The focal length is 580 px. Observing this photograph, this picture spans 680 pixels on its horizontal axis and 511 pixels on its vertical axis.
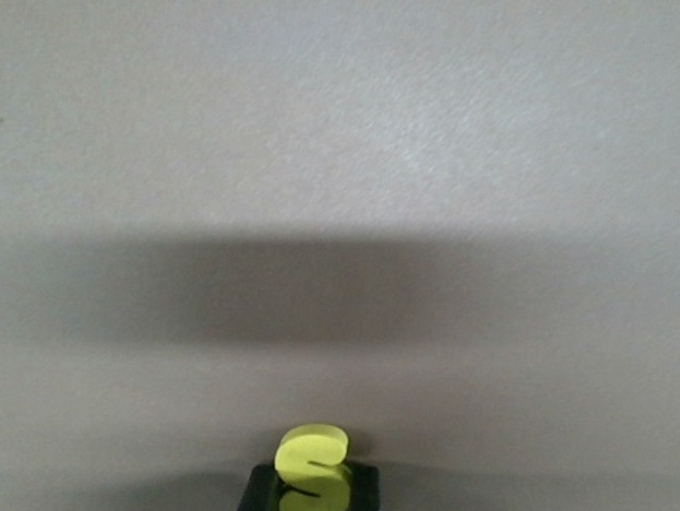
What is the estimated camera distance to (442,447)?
154 mm

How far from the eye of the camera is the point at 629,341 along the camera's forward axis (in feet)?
0.492

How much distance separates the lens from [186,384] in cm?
15.7

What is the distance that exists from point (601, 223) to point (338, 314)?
0.072 meters

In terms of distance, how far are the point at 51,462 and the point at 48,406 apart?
0.053 ft

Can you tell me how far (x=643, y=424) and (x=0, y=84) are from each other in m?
0.192

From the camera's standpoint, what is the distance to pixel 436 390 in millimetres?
154

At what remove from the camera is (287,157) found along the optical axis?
15.2 centimetres

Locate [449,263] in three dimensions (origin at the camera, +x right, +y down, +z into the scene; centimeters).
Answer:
(2.9, 0.2, 15.1)

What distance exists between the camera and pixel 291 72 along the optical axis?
15.1cm

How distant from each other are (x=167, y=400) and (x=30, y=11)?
10.7 centimetres

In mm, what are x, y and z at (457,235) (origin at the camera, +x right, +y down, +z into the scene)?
(30, -5, 151)

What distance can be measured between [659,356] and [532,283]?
0.040 m

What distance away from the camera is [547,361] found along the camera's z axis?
0.151 meters

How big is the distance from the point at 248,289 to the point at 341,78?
59mm

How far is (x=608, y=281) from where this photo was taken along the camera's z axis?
14.9 cm

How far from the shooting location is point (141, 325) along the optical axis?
15.7cm

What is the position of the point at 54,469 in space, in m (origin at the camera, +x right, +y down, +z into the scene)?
(-0.080, 0.060, 0.161)
